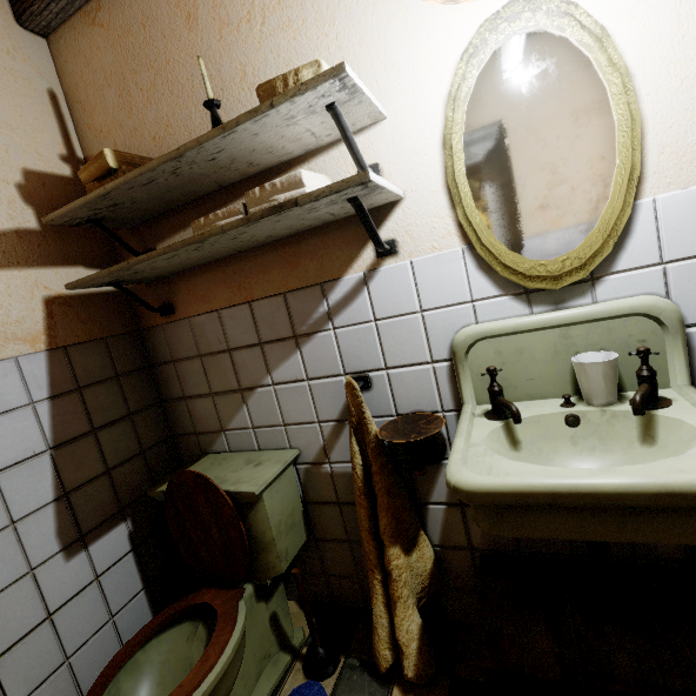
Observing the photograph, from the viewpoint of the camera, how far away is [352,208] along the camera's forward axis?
1.21m

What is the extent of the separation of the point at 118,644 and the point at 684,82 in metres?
2.66

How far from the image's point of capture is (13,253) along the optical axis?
1426mm

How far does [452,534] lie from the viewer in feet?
4.81

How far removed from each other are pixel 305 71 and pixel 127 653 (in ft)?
6.31

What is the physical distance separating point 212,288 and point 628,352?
4.99 feet

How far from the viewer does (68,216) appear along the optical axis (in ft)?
4.57

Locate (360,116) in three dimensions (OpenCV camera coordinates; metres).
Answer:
(0.04, -0.71, 1.15)

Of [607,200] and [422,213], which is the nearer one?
[607,200]

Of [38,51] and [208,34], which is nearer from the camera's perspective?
[208,34]

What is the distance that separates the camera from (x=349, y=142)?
1121 mm

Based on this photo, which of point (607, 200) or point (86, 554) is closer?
point (607, 200)

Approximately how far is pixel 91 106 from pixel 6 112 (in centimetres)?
31

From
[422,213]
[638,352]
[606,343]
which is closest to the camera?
[638,352]

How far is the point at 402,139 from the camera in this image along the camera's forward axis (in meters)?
1.20

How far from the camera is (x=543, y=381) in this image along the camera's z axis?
1183 millimetres

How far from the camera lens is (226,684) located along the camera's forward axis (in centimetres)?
123

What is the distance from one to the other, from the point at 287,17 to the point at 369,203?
0.70m

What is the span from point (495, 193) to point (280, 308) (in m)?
0.87

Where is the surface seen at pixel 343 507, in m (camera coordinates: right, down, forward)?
(-0.02, 0.68, 1.63)

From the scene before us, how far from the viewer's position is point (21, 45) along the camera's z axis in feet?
5.11

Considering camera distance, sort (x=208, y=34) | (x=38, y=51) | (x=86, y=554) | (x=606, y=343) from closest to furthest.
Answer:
(x=606, y=343) < (x=208, y=34) < (x=86, y=554) < (x=38, y=51)

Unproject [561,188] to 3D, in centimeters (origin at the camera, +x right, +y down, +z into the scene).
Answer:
(60, -45, 104)
